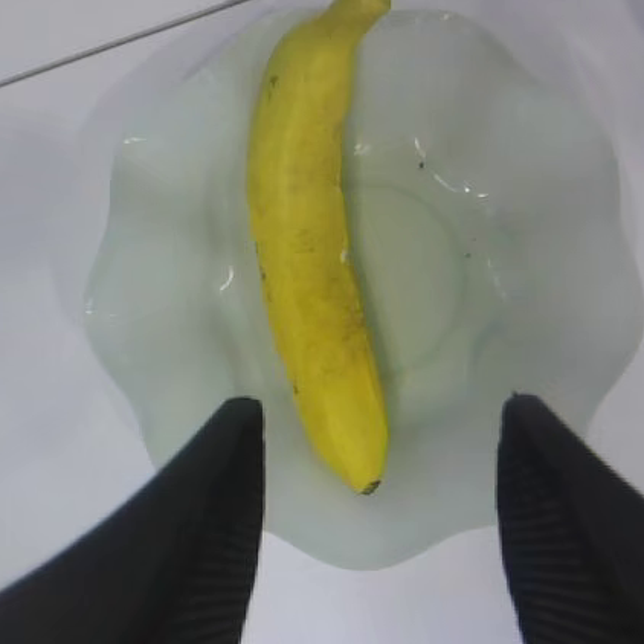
**Is the yellow banana at pixel (x=313, y=249) left or right of the gripper, and by how much?
A: left by 25 millimetres B: right by 25 millimetres**
A

**depth of the yellow banana at pixel (x=313, y=249)
A: 500 millimetres B: 311 millimetres**
B

